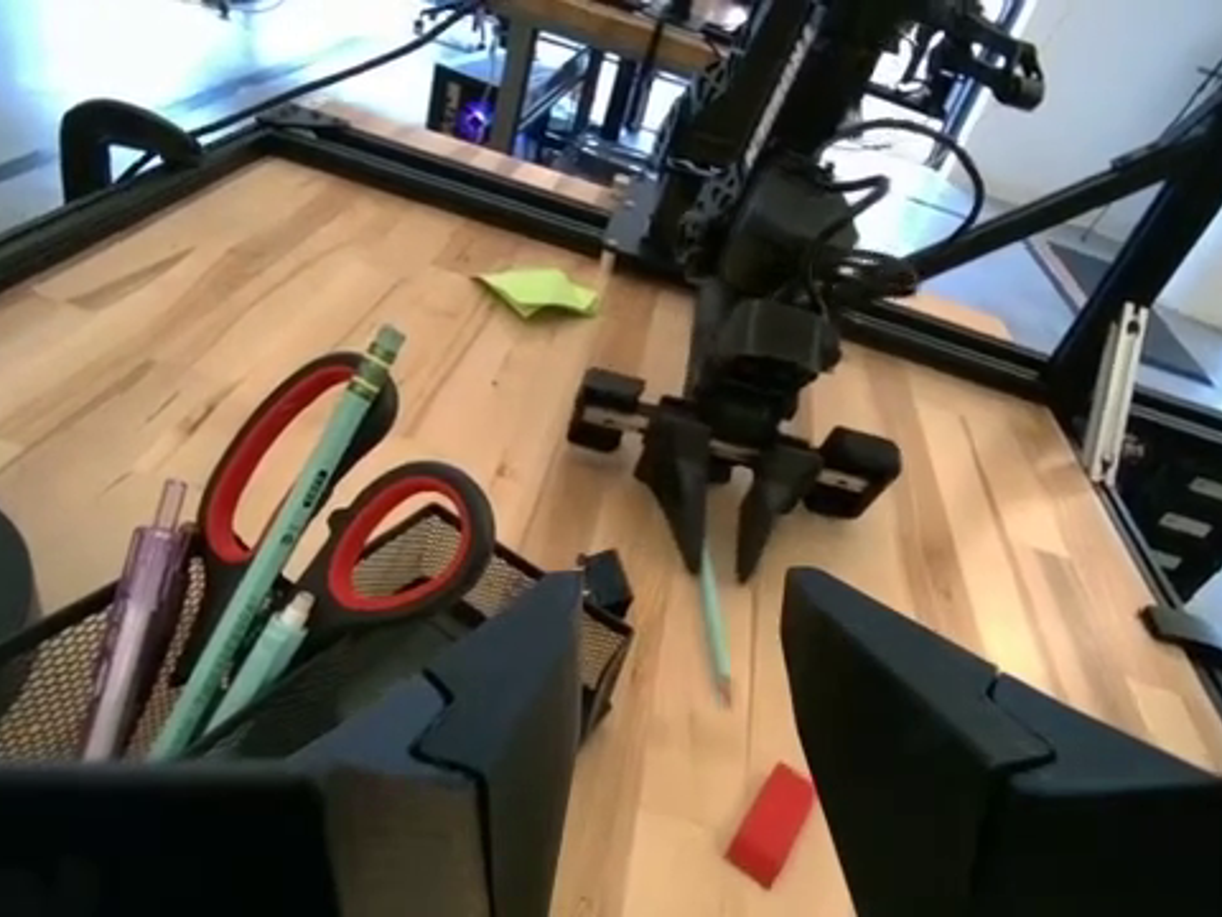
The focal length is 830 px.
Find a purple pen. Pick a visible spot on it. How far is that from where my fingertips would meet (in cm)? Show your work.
Where the fingertips would meet: pixel (690, 610), depth: about 11.0 cm
Purple pen: pixel (136, 627), depth: about 20.6 cm
Forward = object depth - fingertip depth = 20.6 - 11.0 = 9.6 cm
Right of the fingertips: about -13.0 cm
Down from the fingertips: about 2.1 cm
Straight-line distance = sqrt(forward^2 + right^2 + down^2) = sqrt(9.6^2 + (-13.0)^2 + 2.1^2) = 16.3 cm
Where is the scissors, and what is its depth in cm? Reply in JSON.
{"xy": [344, 612], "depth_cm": 21.1}
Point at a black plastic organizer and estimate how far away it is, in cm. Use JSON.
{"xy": [39, 739], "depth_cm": 22.6}
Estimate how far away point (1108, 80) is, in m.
4.06
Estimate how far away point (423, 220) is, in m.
0.69
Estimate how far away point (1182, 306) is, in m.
4.26
